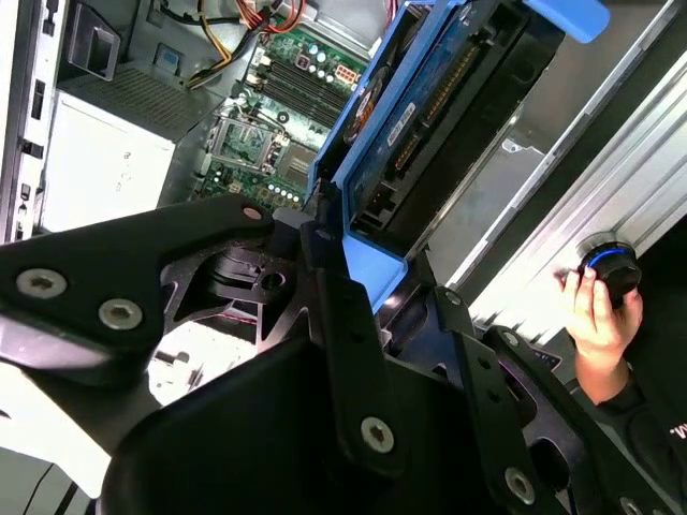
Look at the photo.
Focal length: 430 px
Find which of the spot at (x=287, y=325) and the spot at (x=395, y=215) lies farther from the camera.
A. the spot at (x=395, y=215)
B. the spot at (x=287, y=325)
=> A.
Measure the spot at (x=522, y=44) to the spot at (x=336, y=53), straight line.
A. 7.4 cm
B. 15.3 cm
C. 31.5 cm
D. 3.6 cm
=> C.
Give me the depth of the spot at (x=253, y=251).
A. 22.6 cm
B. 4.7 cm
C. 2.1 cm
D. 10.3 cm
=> D.
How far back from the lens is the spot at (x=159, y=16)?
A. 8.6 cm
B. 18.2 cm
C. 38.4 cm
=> C.
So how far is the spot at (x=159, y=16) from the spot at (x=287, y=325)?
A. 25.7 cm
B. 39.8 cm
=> B.
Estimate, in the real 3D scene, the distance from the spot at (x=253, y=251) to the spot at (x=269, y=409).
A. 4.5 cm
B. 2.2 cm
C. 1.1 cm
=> A.
